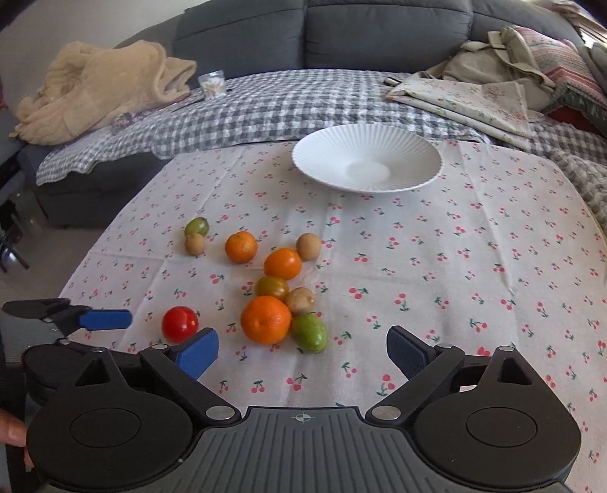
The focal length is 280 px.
How far from the camera would you say the spot at x=96, y=69 is?
29.3 inches.
What distance separates the sofa seen at x=341, y=34 from the camera?
28.6 inches.
closer one? the spot at x=180, y=80 / the spot at x=93, y=328
The spot at x=93, y=328.
what's the real distance the table seen at x=474, y=265 to the spot at x=177, y=149
24.9 inches.
The spot at x=499, y=420 is how far from the camera?
1.8 inches.
closer one? the table seen at x=474, y=265 / the spot at x=177, y=149
The table seen at x=474, y=265.
the depth at the spot at x=245, y=30?
31.4 inches.
Need depth of the spot at x=249, y=266 from the camera.
12.3 inches.
